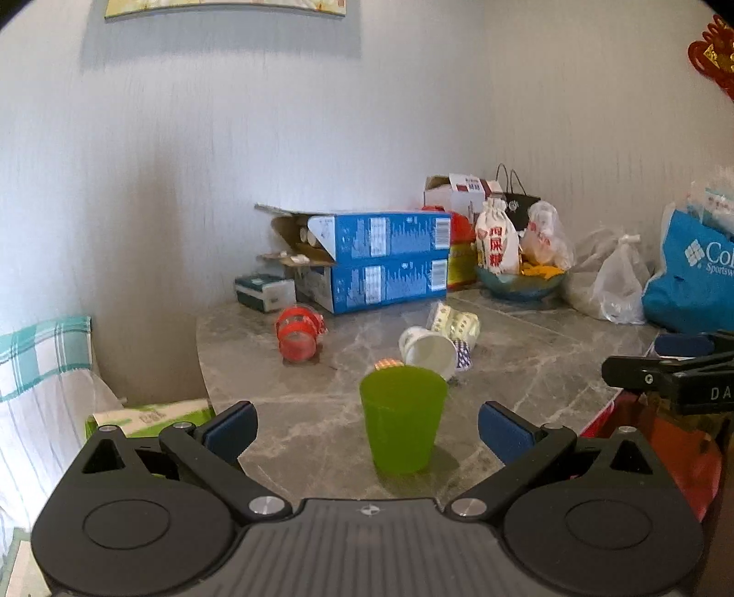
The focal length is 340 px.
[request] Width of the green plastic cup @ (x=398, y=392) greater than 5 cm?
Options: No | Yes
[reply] Yes
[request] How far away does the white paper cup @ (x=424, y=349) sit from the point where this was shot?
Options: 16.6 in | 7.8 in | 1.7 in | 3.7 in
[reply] 16.6 in
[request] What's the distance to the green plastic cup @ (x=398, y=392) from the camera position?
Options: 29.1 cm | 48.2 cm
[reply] 29.1 cm
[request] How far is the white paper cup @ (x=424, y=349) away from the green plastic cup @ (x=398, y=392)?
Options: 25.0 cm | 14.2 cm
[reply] 14.2 cm
